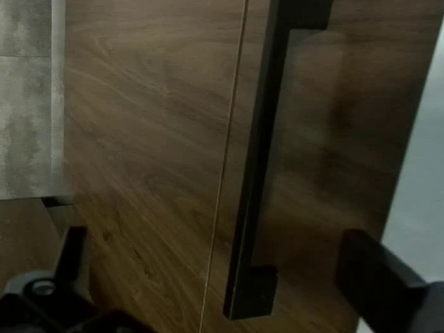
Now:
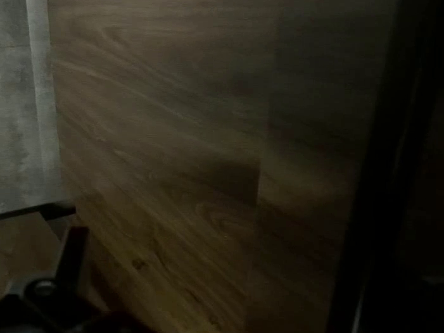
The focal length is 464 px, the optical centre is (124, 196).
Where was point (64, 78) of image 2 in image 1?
[71, 83]
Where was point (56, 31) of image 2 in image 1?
[69, 45]
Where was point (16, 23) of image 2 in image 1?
[41, 38]
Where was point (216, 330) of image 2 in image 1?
[148, 279]
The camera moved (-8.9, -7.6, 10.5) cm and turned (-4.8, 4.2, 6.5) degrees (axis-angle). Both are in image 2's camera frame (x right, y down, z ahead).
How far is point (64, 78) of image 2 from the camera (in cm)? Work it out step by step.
Same point in image 1: (71, 83)
Lens distortion: small
Without the rotation = (71, 83) rotated by (4.8, -4.2, -6.5) degrees = (19, 48)
Disparity in x = 19 - 64 = -45 px
Pixels from centre = 19 - 124 = -105 px
Depth = (focal length * move right - pixels from centre * move ahead) / disparity = (464 * (-8.9) - (-105) * 10.5) / (-45) = (-4129.6 - (-1102.5)) / (-45) = -3027.1 / (-45) = 67.3 cm
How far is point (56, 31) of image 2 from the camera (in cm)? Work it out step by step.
Same point in image 1: (69, 45)
Lens distortion: small
Without the rotation = (69, 45) rotated by (4.8, -4.2, -6.5) degrees = (12, 8)
Disparity in x = 12 - 56 = -44 px
Pixels from centre = 12 - 124 = -112 px
Depth = (focal length * move right - pixels from centre * move ahead) / disparity = (464 * (-8.9) - (-112) * 10.5) / (-44) = (-4129.6 - (-1176)) / (-44) = -2953.6 / (-44) = 67.1 cm
